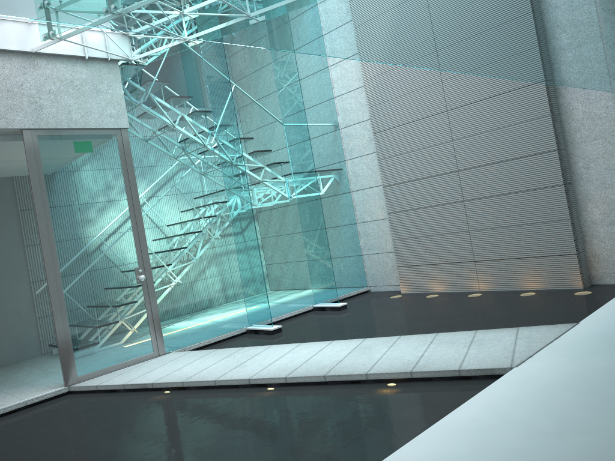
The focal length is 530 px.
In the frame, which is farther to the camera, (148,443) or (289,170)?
(289,170)

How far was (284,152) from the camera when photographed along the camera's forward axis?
603 centimetres

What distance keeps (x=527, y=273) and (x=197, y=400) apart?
10.7 ft

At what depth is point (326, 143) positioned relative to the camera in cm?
651

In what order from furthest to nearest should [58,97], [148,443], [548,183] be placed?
[548,183] > [58,97] > [148,443]

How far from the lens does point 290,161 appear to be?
19.9 feet

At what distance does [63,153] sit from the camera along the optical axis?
4.38 metres

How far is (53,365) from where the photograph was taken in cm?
513

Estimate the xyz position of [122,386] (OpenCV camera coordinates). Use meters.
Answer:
(-1.36, 1.29, 3.91)

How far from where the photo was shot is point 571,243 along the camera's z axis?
4.69 metres

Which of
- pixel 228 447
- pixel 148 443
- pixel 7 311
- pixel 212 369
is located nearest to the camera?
pixel 228 447

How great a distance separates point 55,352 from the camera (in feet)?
18.9

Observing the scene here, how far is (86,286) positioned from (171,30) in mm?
3279

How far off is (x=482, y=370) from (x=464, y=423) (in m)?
0.70

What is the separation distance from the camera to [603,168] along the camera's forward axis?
4.61 metres

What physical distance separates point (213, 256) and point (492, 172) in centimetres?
283

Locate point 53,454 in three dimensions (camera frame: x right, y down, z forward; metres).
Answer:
(-1.37, 1.31, 2.88)

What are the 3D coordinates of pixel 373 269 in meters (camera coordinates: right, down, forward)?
(0.81, 0.71, 6.60)

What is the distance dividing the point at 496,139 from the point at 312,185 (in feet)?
6.41

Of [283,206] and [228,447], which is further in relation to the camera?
[283,206]

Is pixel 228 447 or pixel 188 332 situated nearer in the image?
pixel 228 447

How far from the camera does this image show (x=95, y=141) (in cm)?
457

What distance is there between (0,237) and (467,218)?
16.3 feet
